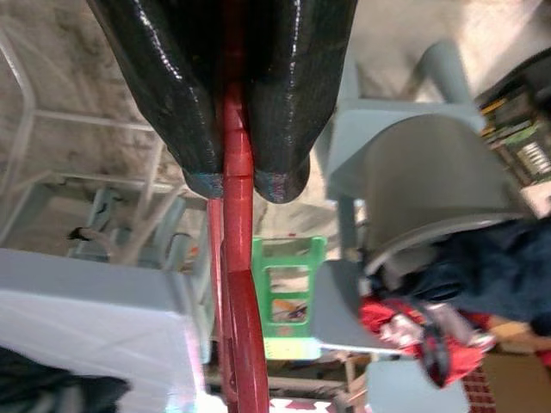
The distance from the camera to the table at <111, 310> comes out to 31.7 centimeters.
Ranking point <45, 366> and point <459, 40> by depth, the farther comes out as point <459, 40>.
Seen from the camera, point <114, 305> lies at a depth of 31.7 centimeters.
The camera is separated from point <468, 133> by 62.5 centimeters.
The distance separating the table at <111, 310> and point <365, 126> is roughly 57.5 centimeters.
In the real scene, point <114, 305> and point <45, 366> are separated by 30.3 centimeters, point to point.
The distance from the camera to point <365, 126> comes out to 70.5 centimeters.
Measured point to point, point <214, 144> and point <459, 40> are 99.6 centimeters apart.
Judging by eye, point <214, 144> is 6.8 centimeters from the camera.
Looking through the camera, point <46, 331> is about 37.8 centimeters away.
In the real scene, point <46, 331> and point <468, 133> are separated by 70.8 centimeters, point to point.
